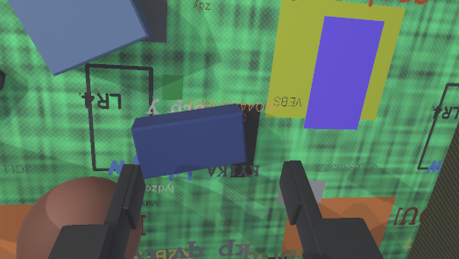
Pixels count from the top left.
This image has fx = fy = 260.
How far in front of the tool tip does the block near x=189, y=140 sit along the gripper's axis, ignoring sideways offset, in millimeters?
18 millimeters
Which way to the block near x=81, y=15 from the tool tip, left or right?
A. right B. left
B. left
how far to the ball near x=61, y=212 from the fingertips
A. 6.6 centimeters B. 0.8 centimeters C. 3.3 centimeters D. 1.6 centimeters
A. 6.6 centimeters
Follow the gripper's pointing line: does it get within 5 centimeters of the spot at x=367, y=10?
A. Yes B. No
B. No
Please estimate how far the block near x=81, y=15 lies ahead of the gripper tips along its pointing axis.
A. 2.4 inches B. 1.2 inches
B. 1.2 inches
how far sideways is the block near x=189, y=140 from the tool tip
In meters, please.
left by 0.011 meters
